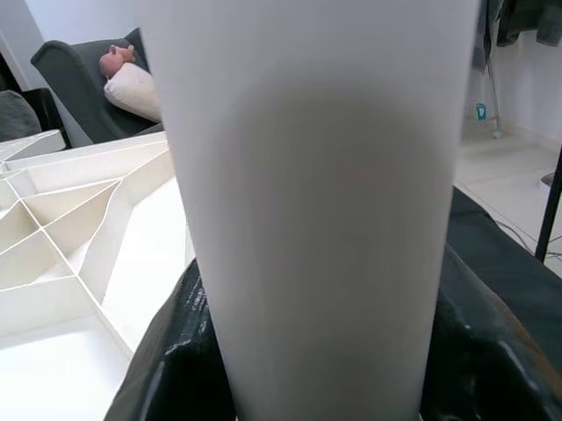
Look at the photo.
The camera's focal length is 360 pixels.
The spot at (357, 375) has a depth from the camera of 55 mm.
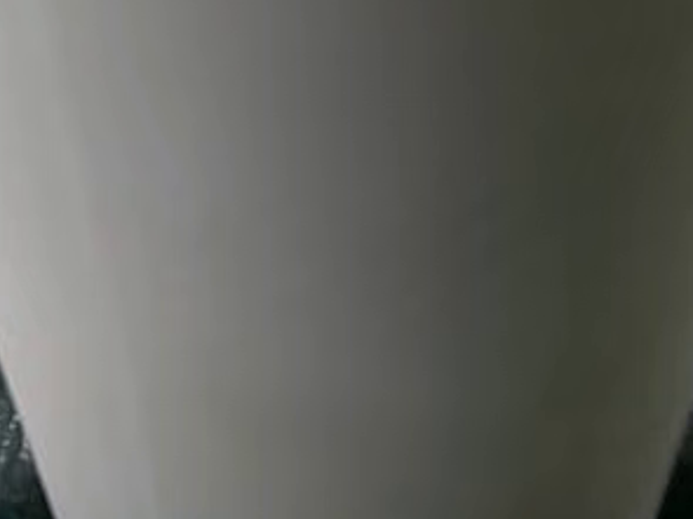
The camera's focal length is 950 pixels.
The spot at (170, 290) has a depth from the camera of 52 mm.
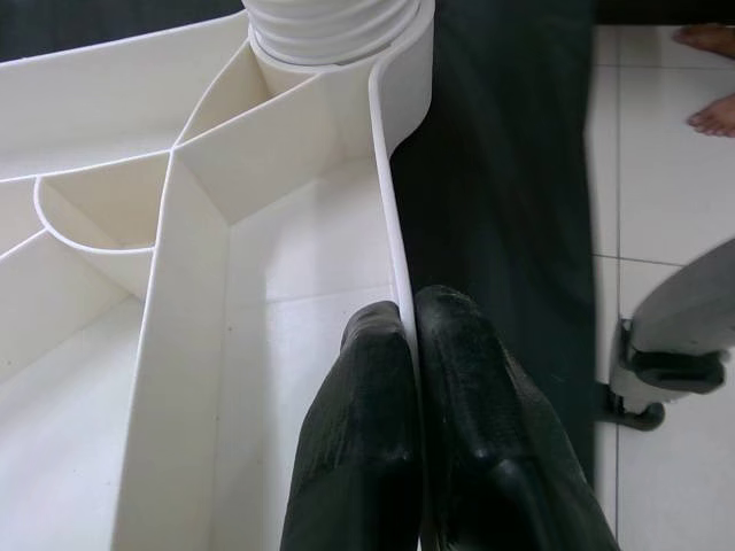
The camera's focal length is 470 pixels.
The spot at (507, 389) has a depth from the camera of 62 mm.
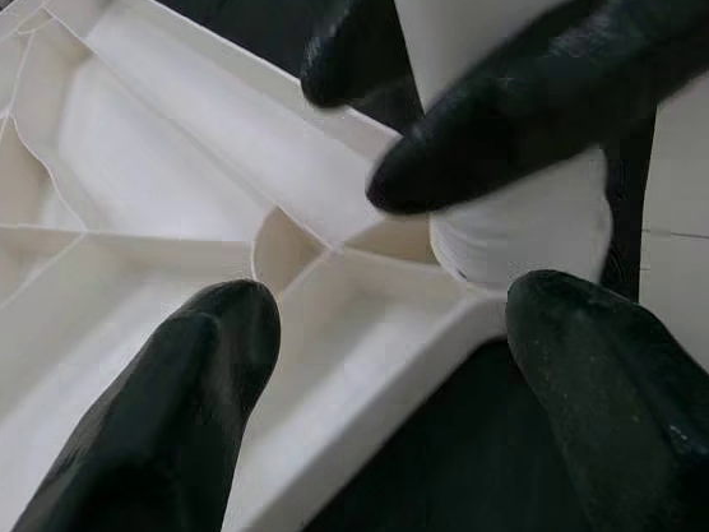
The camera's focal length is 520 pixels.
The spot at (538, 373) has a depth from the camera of 90 mm.
